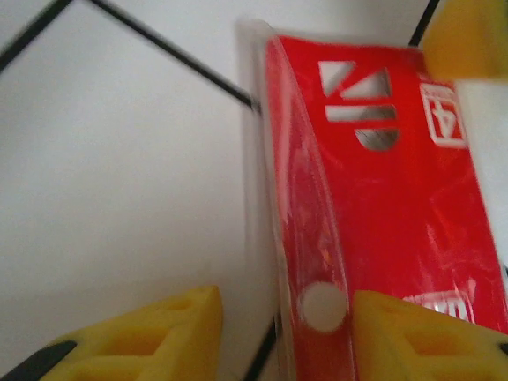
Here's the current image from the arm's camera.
Relative to the gripper, the red packet at (397, 232) is on the right.
